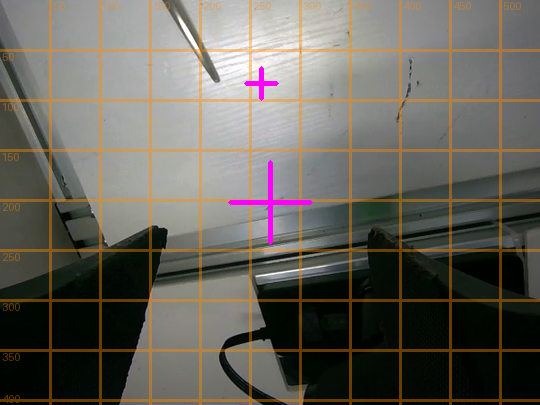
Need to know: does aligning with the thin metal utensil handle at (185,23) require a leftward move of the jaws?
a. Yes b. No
a.
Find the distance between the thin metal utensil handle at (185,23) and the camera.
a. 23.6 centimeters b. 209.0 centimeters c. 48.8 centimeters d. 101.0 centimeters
a.
